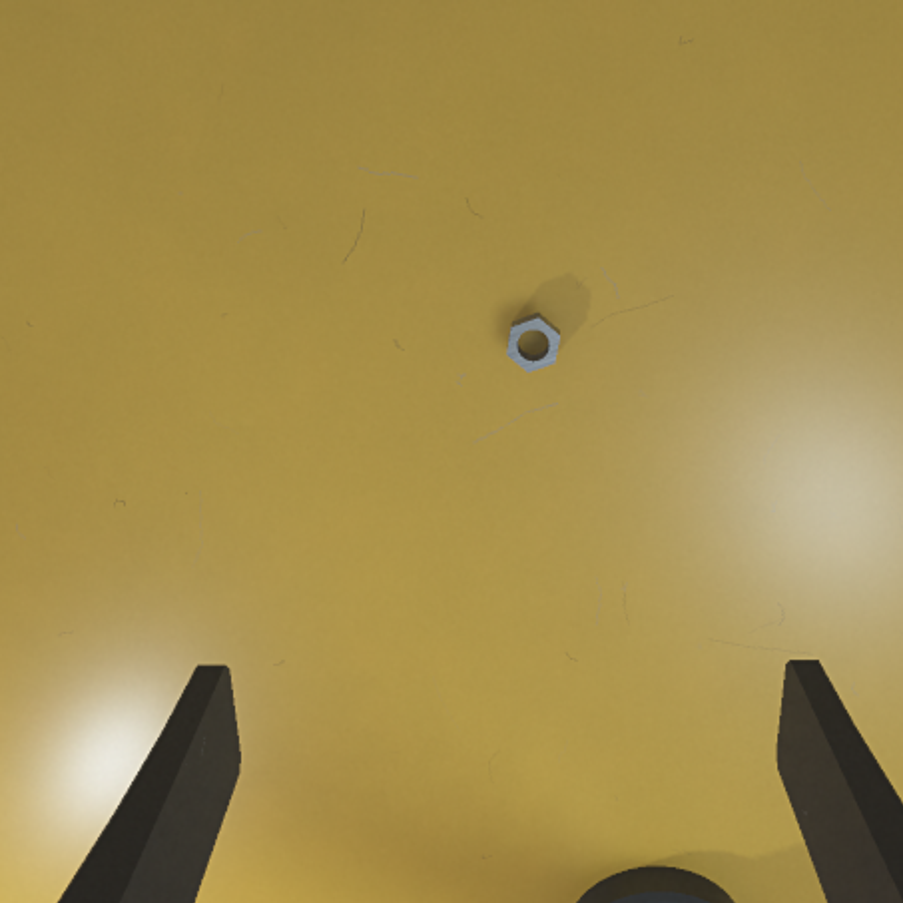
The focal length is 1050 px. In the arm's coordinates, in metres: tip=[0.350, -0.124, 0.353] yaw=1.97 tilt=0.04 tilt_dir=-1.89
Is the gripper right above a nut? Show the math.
Nut: pixel (541, 357)
Spot straight below the gripper: (523, 286)
Error right in the picture ≈ 0.008 m
Error up in the picture ≈ -0.026 m
Picture right, in the arm's axes = (cos(yaw), sin(yaw)) = (cos(1.97), sin(1.97)) = (-0.389, 0.921)
Picture up, in the arm's axes = (-sin(yaw), cos(yaw)) = (-0.921, -0.389)
Move = error right × picture right + error up × picture up = 0.008 × (-0.389, 0.921) + (-0.026) × (-0.921, -0.389) = (0.021, 0.017) m
Target = tip + move = (0.350, -0.124) + (0.021, 0.017) = (0.371, -0.107) m
Distance to move = √(0.021² + 0.017²) = 0.027 m
Lined up (within 0.02 m)? 0.027 ≥ 0.02, so no
